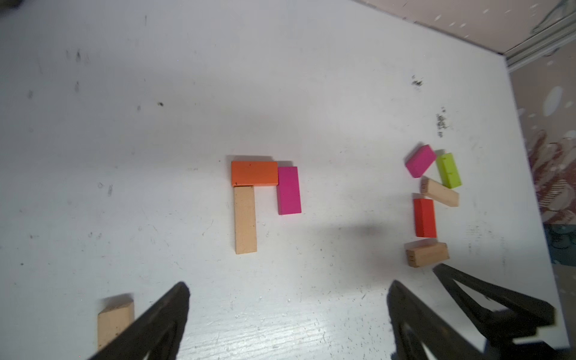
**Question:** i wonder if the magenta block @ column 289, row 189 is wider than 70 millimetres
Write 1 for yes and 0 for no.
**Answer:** 0

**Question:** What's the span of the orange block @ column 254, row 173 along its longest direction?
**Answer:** 60 millimetres.

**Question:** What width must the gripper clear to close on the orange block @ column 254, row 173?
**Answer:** 30 millimetres.

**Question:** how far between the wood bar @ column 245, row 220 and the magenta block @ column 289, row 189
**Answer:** 67 millimetres.

